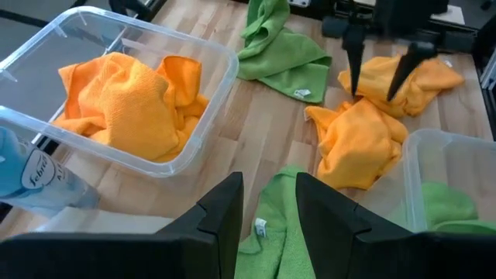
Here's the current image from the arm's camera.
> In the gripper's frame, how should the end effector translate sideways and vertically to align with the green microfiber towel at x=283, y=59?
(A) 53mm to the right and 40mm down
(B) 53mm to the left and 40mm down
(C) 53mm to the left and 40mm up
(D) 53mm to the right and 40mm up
(D)
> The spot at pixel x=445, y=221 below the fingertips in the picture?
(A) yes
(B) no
(A)
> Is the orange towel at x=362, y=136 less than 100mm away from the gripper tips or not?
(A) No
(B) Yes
(A)
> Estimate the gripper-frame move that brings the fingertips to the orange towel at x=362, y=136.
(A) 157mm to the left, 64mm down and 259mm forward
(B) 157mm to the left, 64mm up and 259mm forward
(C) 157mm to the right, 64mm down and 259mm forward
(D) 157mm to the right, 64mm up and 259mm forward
(C)
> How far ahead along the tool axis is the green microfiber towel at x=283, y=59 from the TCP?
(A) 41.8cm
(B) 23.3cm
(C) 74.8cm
(A)
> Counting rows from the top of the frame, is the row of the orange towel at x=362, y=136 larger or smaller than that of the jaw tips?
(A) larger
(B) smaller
(B)
